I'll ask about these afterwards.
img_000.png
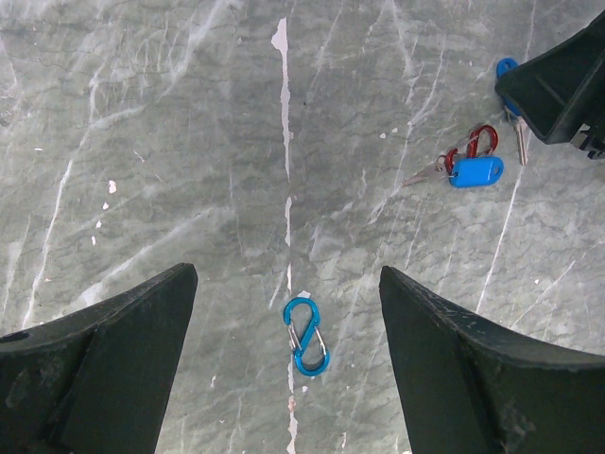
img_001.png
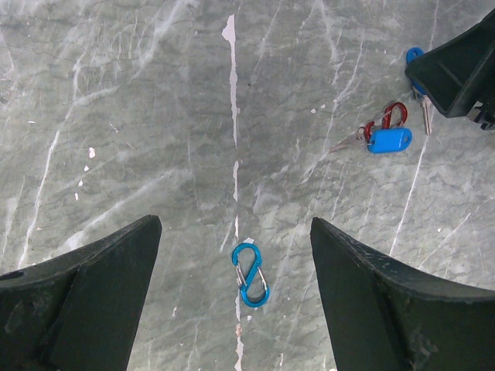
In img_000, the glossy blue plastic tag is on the right.
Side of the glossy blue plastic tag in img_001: right.
